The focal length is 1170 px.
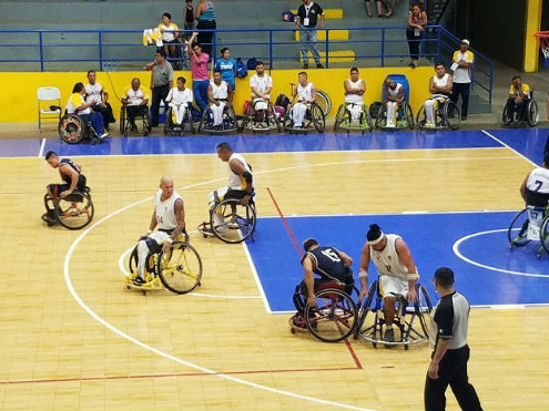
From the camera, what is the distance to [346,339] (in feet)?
47.7

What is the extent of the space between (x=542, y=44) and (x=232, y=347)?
17.0 feet

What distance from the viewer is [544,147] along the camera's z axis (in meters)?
25.4

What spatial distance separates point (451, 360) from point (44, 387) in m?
4.67

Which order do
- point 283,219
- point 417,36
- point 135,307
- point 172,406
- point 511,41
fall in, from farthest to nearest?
point 511,41
point 417,36
point 283,219
point 135,307
point 172,406

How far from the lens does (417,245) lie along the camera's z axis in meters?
18.4

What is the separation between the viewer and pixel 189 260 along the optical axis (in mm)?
17380

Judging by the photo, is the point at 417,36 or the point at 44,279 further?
the point at 417,36

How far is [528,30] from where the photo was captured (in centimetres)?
3467

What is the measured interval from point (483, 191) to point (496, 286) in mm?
5492

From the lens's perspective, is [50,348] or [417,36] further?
[417,36]

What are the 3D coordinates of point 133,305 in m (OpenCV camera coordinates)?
(-1.89, 1.34, 15.76)

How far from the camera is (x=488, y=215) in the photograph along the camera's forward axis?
2012 cm

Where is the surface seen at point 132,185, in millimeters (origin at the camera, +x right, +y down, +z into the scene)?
(-2670, -375, 22135)

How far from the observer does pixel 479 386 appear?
1309 centimetres

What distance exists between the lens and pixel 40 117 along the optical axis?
27756 mm

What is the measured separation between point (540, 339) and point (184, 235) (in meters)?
5.12

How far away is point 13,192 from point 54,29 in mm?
10529

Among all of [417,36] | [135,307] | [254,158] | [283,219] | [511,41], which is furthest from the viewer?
[511,41]

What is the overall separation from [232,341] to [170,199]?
2648 millimetres

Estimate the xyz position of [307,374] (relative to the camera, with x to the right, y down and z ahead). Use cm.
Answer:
(38, 194, 1345)

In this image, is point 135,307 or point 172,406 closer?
point 172,406

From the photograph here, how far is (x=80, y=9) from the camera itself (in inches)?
1278
